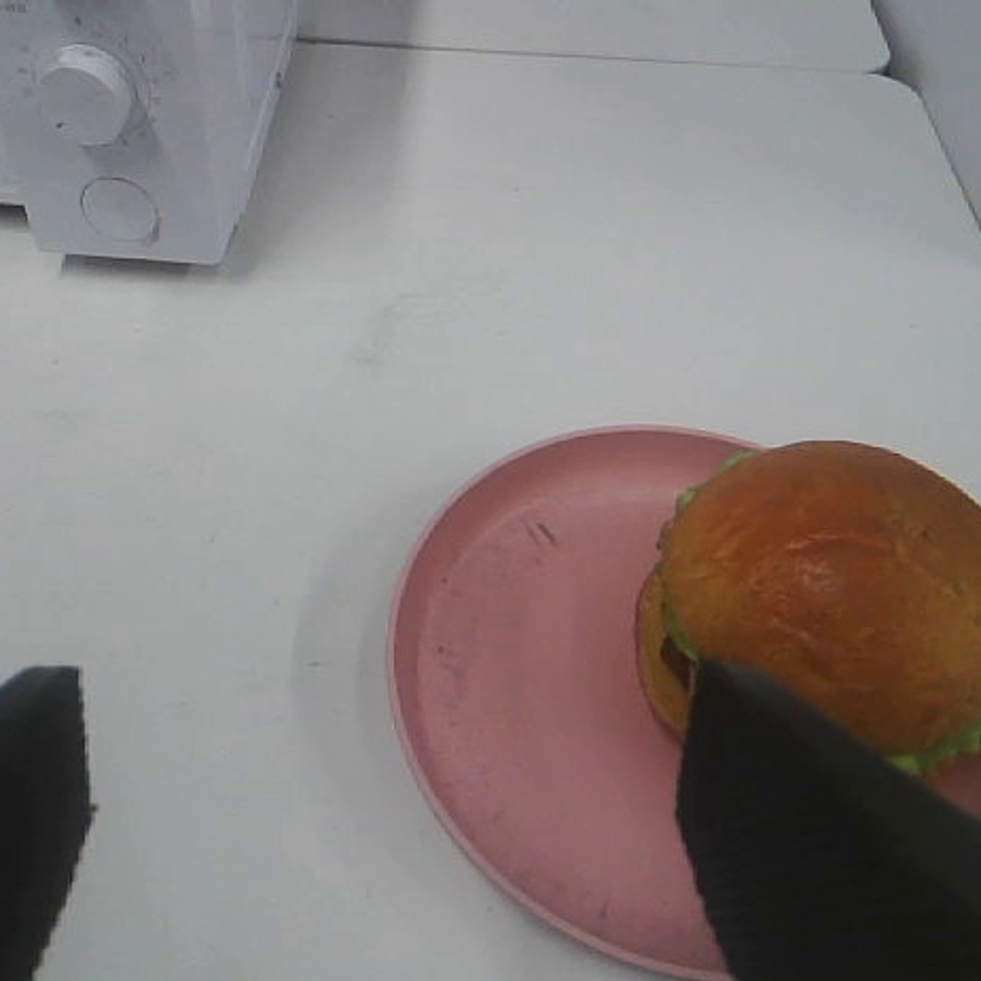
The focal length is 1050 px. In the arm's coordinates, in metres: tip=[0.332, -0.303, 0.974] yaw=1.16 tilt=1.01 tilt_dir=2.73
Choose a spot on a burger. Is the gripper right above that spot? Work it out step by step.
Burger: pixel (840, 596)
Going straight down, the gripper lands: below the picture
Gap right in the picture ≈ 0.118 m
Gap up in the picture ≈ 0.086 m
Picture right, in the arm's axes = (cos(yaw), sin(yaw)) = (cos(1.16), sin(1.16)) = (0.399, 0.917)
Picture up, in the arm's axes = (-sin(yaw), cos(yaw)) = (-0.917, 0.399)
Move = gap right * picture right + gap up * picture up = 0.118 * (0.399, 0.917) + 0.086 * (-0.917, 0.399) = (-0.032, 0.143) m
Target = tip + move = (0.332, -0.303) + (-0.032, 0.143) = (0.300, -0.160) m
Length of the move = sqrt((-0.032)^2 + 0.143^2) = 0.147 m
Lined up (within 0.02 m)? 0.147 >= 0.02, so no
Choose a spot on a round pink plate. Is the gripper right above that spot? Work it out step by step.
Round pink plate: pixel (522, 638)
Going straight down, the gripper lands: below the picture
Gap right in the picture ≈ 0.059 m
Gap up in the picture ≈ 0.140 m
Picture right, in the arm's axes = (cos(yaw), sin(yaw)) = (cos(1.16), sin(1.16)) = (0.399, 0.917)
Picture up, in the arm's axes = (-sin(yaw), cos(yaw)) = (-0.917, 0.399)
Move = gap right * picture right + gap up * picture up = 0.059 * (0.399, 0.917) + 0.140 * (-0.917, 0.399) = (-0.105, 0.110) m
Target = tip + move = (0.332, -0.303) + (-0.105, 0.110) = (0.227, -0.193) m
Length of the move = sqrt((-0.105)^2 + 0.110^2) = 0.152 m
Lined up (within 0.02 m)? 0.152 >= 0.02, so no
